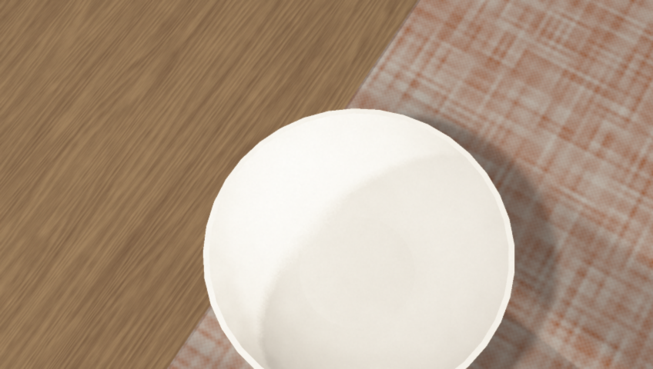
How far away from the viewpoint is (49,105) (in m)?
1.305

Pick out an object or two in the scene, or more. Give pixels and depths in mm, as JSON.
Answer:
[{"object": "bowl", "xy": [359, 247], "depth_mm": 477}]

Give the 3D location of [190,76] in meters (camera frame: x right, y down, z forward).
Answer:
(-0.218, -0.173, 1.318)

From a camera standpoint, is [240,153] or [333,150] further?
[240,153]

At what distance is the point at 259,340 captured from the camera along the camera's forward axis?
0.434 meters

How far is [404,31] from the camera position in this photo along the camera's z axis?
1.747ft

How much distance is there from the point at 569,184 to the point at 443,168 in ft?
0.280

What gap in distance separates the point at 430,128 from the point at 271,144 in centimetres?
8.8

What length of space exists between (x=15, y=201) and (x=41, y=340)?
0.726ft

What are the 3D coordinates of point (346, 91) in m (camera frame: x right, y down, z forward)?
(0.032, -0.148, 1.302)

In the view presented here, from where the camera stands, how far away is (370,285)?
46.9 cm

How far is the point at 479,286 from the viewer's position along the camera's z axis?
1.456 ft

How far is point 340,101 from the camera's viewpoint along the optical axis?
129.6 centimetres

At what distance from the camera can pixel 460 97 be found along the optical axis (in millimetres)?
515

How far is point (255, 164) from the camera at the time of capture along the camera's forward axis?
17.90 inches

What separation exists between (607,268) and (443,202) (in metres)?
0.103

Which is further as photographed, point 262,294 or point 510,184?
point 510,184

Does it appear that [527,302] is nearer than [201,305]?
Yes
